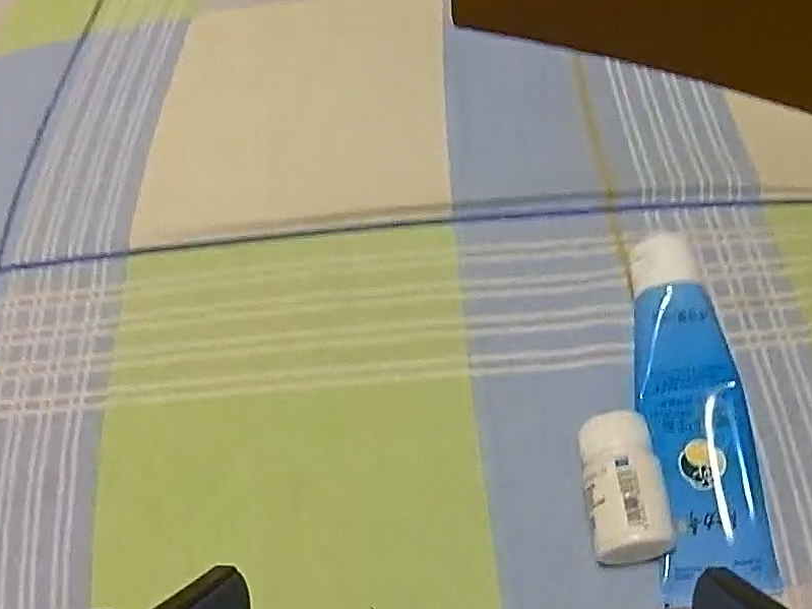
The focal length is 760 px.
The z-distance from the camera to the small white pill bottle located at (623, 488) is 24 cm.
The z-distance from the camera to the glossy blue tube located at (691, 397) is 27 cm.
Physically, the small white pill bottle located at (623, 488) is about 5 cm in length.
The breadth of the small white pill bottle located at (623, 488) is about 3 cm.
